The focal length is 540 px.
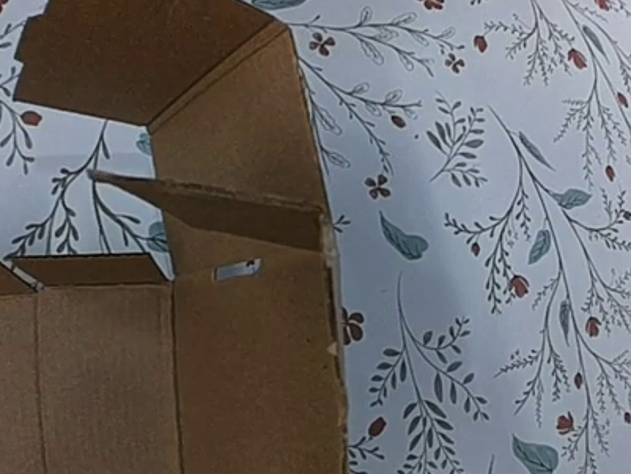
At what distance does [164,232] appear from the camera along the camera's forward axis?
0.759 ft

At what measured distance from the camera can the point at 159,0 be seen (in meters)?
0.13

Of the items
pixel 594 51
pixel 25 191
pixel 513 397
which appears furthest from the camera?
pixel 594 51

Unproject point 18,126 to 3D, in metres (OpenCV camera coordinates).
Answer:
(-0.143, -0.055, 0.229)

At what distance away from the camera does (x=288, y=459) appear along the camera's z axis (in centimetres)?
14.2

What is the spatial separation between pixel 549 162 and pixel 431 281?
0.10 m

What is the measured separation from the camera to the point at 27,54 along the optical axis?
0.14 metres

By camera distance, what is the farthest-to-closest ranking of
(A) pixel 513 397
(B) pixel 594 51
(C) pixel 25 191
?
(B) pixel 594 51 > (A) pixel 513 397 > (C) pixel 25 191

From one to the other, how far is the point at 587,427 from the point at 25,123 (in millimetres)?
326

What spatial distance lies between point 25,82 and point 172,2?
63mm

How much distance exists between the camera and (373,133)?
26.4 centimetres

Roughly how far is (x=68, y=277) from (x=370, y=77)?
0.18 metres

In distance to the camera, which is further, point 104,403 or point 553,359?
point 553,359

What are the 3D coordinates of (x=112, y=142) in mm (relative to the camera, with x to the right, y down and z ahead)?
(-95, -45, 237)

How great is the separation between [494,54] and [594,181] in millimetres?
96

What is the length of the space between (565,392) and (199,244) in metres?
0.20

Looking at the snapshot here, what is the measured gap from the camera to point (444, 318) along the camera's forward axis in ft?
0.81

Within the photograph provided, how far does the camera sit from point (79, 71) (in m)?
0.16

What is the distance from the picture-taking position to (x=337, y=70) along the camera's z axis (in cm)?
27.0

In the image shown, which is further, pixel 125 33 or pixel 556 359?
pixel 556 359

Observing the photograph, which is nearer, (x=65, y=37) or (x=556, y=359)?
(x=65, y=37)

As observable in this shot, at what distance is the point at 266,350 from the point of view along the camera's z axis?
0.503 feet

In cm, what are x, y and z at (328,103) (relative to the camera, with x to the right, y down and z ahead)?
(0.6, -6.7, 26.3)
